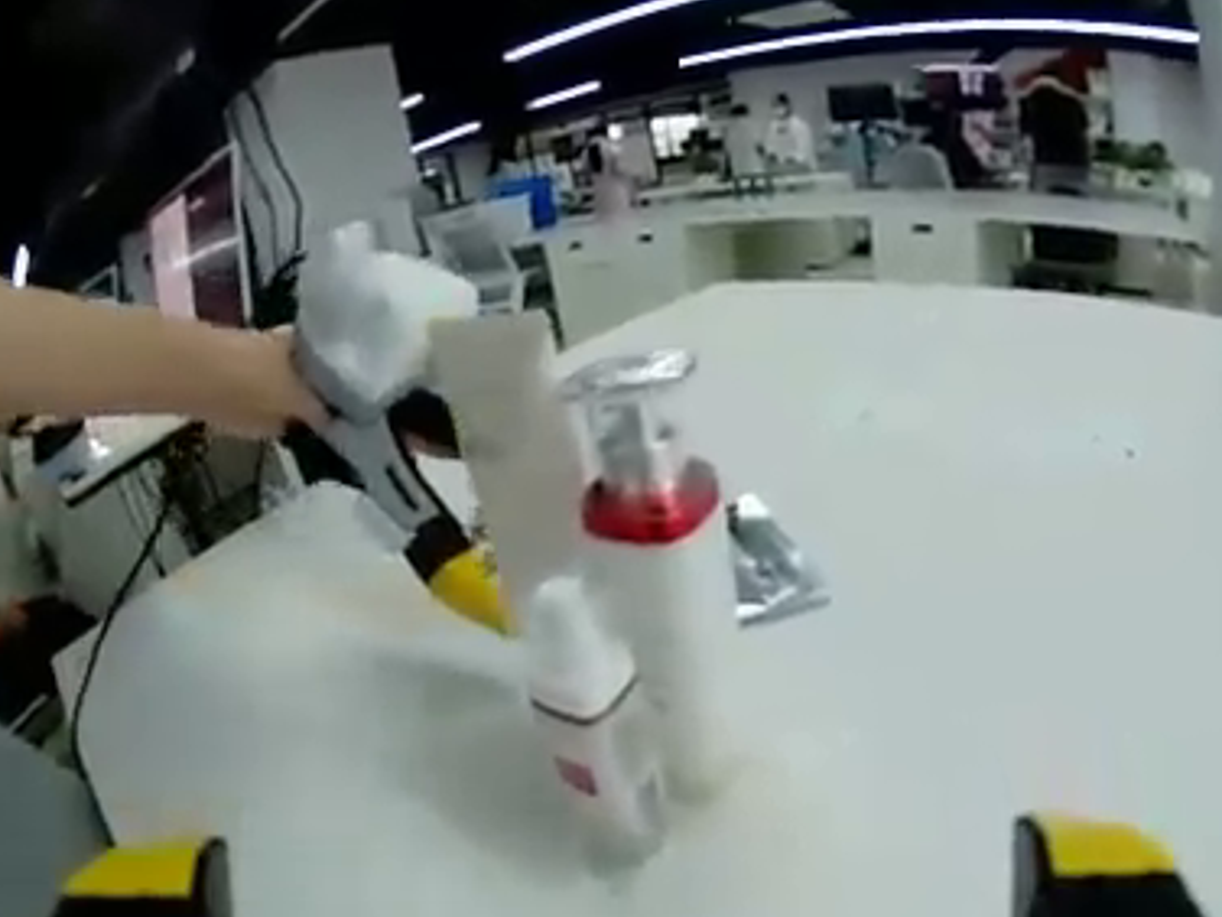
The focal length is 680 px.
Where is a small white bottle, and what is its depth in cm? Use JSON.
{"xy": [580, 681], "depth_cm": 19.4}
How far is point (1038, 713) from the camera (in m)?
0.246
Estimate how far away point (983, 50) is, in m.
3.866
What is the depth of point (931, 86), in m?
3.585
